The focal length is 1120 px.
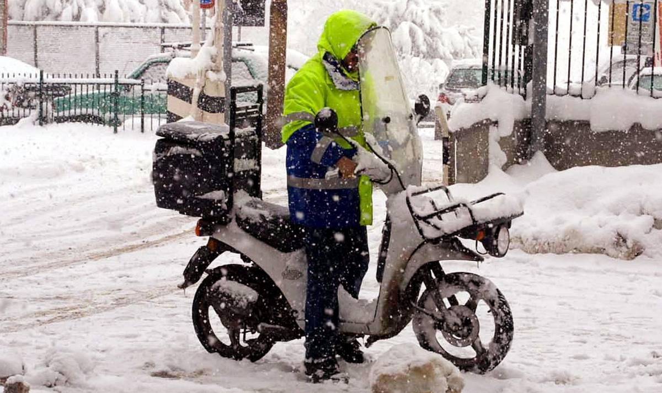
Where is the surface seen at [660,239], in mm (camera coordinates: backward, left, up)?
(-9391, -2753, -359)

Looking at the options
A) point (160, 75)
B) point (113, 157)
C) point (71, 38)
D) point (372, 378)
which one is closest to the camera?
point (372, 378)

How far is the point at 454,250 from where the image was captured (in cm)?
572

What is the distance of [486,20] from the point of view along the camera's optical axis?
11.2 meters

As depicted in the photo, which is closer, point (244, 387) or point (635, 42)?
point (244, 387)

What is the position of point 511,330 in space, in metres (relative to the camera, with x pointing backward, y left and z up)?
(-5.87, -0.94, -0.70)

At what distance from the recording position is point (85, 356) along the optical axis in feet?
19.6

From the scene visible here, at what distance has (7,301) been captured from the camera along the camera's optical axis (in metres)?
7.73

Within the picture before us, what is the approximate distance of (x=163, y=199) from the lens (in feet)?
20.7

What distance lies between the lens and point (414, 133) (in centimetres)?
593

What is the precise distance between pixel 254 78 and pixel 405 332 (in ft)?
43.2

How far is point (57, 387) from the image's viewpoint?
566 centimetres

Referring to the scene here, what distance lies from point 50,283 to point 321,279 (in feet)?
10.9

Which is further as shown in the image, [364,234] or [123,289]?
[123,289]

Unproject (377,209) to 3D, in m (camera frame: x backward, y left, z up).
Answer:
(-12.40, -0.51, -0.14)

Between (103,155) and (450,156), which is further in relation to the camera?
(103,155)

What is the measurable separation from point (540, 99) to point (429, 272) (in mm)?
5489

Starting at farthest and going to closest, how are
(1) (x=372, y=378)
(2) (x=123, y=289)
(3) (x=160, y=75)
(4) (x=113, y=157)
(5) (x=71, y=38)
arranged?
(5) (x=71, y=38) > (3) (x=160, y=75) > (4) (x=113, y=157) > (2) (x=123, y=289) > (1) (x=372, y=378)

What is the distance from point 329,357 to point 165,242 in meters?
4.80

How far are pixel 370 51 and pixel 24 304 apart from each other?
3.35 metres

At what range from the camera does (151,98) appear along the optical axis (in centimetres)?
2172

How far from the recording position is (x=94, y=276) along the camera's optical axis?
8859mm

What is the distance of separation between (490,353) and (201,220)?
177 centimetres
